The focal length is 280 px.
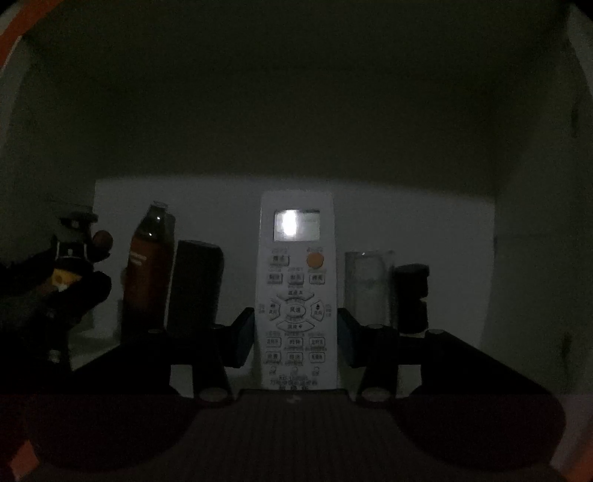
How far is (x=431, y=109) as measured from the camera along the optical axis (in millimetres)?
168

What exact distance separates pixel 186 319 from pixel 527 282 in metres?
0.233

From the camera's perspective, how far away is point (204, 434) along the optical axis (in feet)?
0.140

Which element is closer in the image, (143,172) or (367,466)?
(367,466)

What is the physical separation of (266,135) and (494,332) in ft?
0.729

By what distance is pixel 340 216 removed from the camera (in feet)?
0.586

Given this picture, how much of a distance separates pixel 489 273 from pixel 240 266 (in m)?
0.180

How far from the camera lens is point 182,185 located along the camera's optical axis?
19.1cm

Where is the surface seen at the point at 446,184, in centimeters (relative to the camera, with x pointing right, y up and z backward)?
(10.5, 4.7, -16.9)

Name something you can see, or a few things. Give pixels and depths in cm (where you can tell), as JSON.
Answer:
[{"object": "brown bottle", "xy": [149, 270]}, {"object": "black rectangular block", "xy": [195, 285], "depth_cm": 17.8}, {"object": "clear glass", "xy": [366, 285]}, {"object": "white remote control", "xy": [295, 289], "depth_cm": 13.7}]

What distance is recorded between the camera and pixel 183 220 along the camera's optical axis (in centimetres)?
19.2

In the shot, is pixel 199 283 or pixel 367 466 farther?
pixel 199 283

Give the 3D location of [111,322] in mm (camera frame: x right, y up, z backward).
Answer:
(-165, -63, -204)

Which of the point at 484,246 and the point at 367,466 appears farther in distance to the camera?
the point at 484,246

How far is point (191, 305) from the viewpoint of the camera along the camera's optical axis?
178 millimetres

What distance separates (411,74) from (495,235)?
139 millimetres

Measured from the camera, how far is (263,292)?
13.7 cm

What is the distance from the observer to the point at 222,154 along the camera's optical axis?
0.610 ft
